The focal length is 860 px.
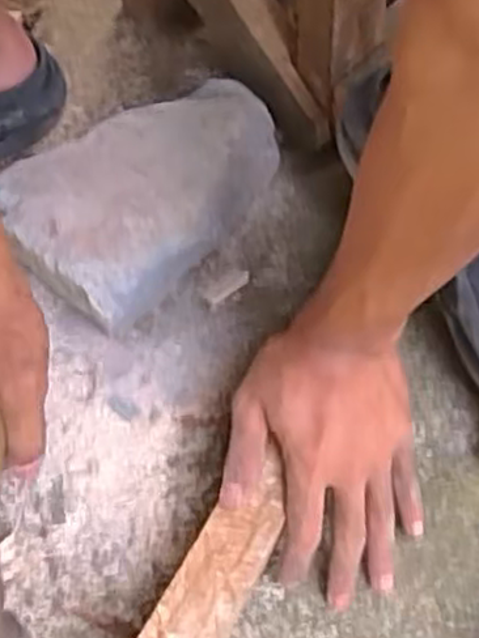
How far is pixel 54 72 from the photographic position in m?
0.626

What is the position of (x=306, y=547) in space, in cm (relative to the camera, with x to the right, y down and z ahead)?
(3.7, 12.4, 50.1)

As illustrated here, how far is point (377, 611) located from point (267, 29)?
0.398m

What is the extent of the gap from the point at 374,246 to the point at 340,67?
10.68 inches

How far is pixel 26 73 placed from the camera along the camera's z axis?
0.606 meters

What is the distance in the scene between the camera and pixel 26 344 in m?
0.440

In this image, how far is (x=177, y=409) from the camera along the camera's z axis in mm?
596

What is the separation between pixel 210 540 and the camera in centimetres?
50.2

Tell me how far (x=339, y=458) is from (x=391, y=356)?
69mm

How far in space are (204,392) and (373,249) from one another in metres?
0.244

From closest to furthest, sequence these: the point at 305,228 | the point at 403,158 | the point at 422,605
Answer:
the point at 403,158 < the point at 422,605 < the point at 305,228

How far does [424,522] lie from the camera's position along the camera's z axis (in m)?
0.564

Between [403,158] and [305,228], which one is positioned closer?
[403,158]

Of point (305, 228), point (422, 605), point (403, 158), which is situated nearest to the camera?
point (403, 158)

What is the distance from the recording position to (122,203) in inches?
22.90

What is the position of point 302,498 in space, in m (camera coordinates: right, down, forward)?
(0.035, 0.098, 0.500)

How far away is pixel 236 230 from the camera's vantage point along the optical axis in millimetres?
650

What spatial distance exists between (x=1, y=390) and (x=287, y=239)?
0.283 metres

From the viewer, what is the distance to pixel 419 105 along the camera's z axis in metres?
0.318

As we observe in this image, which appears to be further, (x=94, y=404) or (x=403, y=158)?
(x=94, y=404)

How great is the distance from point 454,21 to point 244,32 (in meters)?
0.370

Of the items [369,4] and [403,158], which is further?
[369,4]

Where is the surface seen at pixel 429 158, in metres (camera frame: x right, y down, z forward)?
(0.071, -0.061, 0.324)
